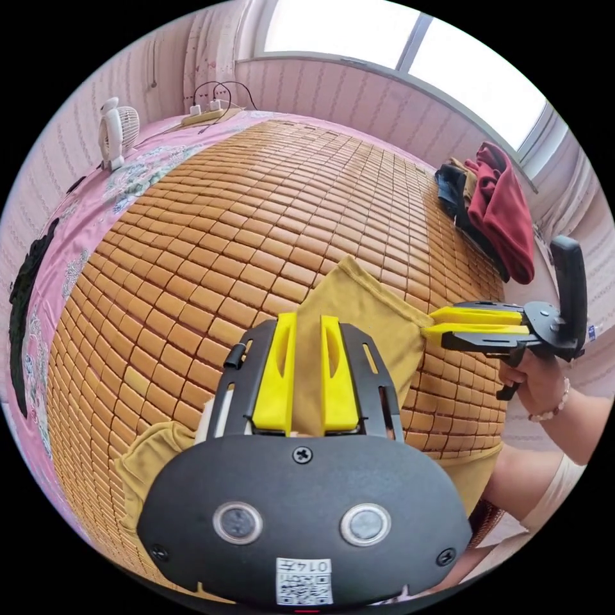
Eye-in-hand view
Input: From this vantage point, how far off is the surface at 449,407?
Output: 20.8 centimetres
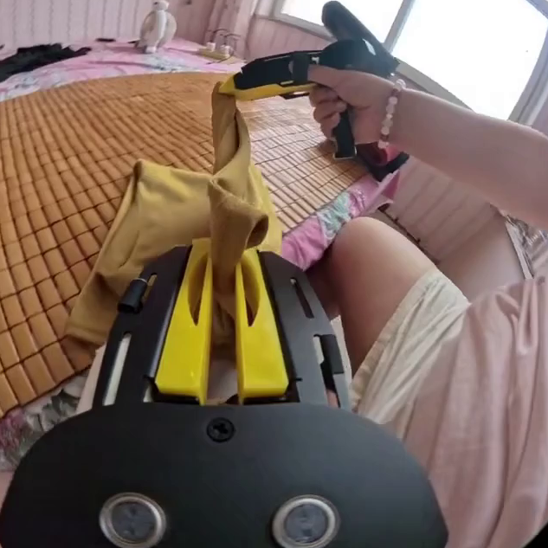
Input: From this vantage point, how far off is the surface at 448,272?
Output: 179.6 centimetres
